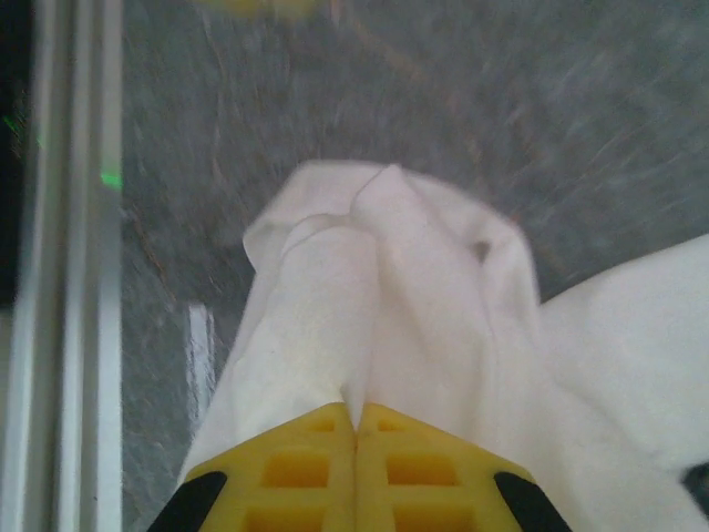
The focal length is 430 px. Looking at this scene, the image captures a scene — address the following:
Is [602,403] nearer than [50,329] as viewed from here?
Yes

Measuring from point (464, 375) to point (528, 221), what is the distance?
97mm

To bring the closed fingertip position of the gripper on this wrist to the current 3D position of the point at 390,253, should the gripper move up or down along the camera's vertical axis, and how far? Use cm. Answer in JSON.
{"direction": "up", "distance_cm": 3.8}

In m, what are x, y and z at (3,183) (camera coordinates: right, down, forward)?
(-0.175, -0.039, 0.211)

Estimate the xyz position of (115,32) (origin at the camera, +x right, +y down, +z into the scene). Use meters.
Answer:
(-0.140, -0.132, 0.246)

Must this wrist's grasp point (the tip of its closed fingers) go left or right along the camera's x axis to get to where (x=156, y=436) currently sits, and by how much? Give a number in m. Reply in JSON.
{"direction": "left", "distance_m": 0.087}

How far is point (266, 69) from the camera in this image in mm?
232

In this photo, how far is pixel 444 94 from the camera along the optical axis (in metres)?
0.222

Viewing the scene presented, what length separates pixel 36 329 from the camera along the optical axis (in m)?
0.199

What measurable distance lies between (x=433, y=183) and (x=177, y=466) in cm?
16.7

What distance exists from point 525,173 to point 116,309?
20.4 cm

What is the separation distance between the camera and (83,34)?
0.811ft

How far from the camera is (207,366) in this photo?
191mm

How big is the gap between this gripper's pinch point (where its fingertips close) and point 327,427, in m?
0.015

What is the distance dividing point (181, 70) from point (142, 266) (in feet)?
0.365

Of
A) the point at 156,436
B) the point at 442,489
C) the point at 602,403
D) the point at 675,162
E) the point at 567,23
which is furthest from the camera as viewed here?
the point at 567,23

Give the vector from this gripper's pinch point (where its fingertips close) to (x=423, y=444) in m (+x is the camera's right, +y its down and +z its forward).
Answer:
(0.010, -0.005, -0.021)

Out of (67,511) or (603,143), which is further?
(603,143)

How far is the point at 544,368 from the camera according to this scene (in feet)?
0.520

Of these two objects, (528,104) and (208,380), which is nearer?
(208,380)

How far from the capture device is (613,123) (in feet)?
0.699

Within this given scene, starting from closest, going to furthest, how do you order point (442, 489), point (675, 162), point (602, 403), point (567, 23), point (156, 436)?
1. point (442, 489)
2. point (602, 403)
3. point (156, 436)
4. point (675, 162)
5. point (567, 23)

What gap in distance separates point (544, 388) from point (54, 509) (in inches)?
7.93

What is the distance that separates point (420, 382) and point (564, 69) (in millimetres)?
188

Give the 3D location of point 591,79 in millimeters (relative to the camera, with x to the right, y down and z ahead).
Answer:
(119, -94, 221)

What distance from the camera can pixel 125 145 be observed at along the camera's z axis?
224mm

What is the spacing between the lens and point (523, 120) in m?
0.216
